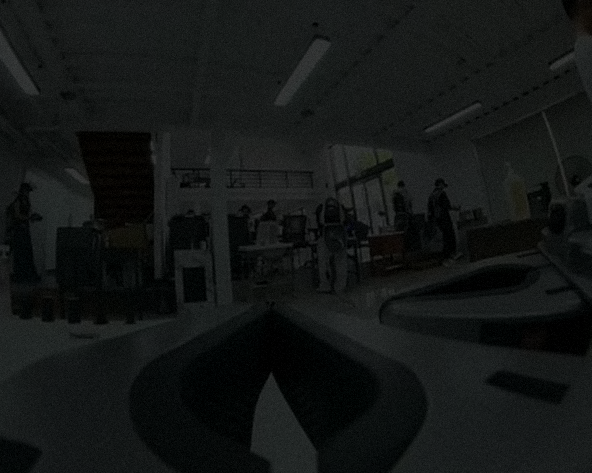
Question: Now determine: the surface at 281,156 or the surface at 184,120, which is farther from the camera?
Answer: The surface at 281,156.

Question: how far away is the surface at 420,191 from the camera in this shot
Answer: 543 centimeters.

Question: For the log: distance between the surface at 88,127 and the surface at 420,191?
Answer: 659 centimeters.

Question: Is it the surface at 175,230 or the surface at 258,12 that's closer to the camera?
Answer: The surface at 258,12.

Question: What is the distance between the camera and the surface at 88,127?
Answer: 250 centimeters.

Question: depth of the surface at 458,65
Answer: 254 centimeters.

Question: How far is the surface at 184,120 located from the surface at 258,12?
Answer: 206 centimeters.

